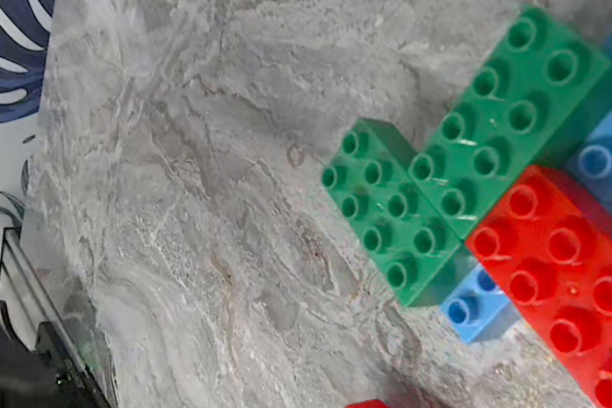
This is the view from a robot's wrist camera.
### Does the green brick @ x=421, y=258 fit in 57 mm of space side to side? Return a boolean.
true

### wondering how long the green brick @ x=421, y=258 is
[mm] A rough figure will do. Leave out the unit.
66

